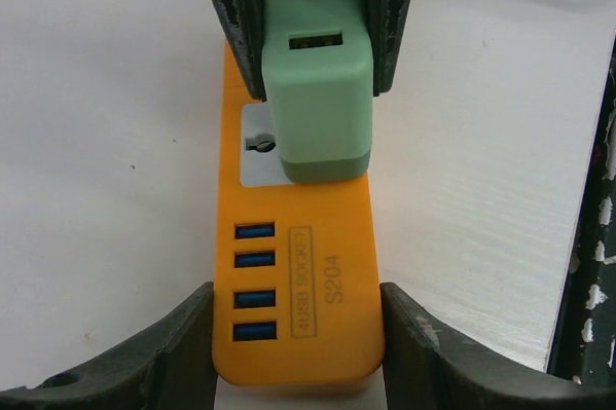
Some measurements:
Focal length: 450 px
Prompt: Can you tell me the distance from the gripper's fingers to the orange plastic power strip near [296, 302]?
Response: 0.9 in

